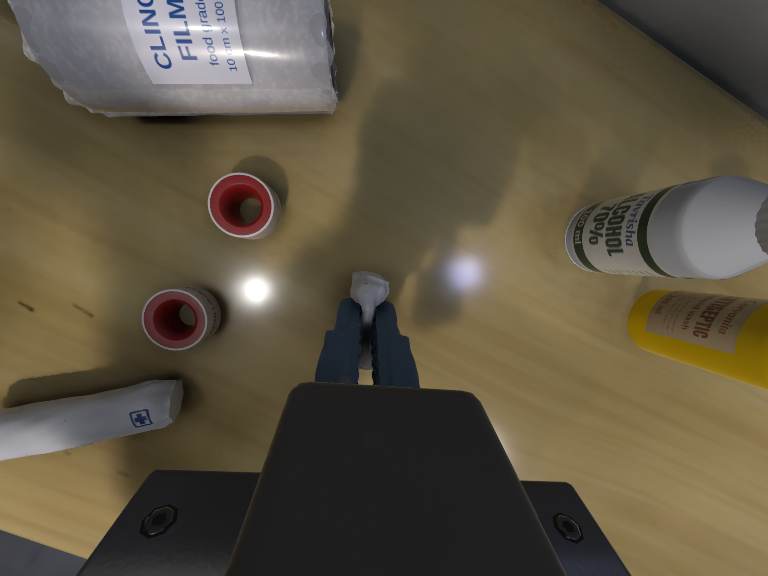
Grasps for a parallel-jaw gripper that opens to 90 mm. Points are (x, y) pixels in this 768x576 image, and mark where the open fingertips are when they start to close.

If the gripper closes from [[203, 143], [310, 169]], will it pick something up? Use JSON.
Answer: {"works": false, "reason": "misses"}

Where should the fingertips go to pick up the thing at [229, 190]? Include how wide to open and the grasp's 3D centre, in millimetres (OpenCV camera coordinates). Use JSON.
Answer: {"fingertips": [[231, 254], [269, 163]], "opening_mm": 55, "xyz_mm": [-75, -44, 169]}

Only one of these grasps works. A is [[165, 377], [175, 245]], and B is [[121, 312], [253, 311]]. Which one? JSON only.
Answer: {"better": "B", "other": "blocked"}

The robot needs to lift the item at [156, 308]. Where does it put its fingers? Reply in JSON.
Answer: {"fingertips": [[169, 269], [208, 359]]}

